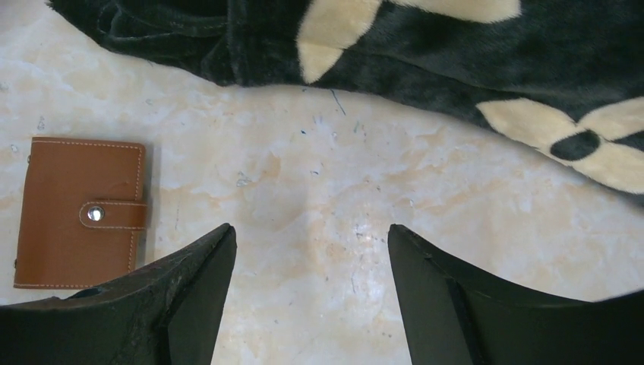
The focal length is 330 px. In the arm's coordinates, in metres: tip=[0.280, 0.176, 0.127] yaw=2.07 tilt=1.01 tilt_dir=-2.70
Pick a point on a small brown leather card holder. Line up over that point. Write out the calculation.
Small brown leather card holder: pixel (83, 217)
Spot straight below the gripper: (302, 230)
Gap right in the image ~ -0.152 m
Gap up in the image ~ 0.008 m
Image right, in the arm's axes = (cos(yaw), sin(yaw)) = (cos(2.07), sin(2.07)) = (-0.479, 0.878)
Image up, in the arm's axes = (-sin(yaw), cos(yaw)) = (-0.878, -0.479)
Move = gap right * image right + gap up * image up = -0.152 * (-0.479, 0.878) + 0.008 * (-0.878, -0.479) = (0.066, -0.137) m
Goal = tip + move = (0.280, 0.176) + (0.066, -0.137) = (0.346, 0.039) m
Distance to move = sqrt(0.066**2 + (-0.137)**2) = 0.152 m
Lined up before moving (within 0.02 m)? 0.152 >= 0.02, so no
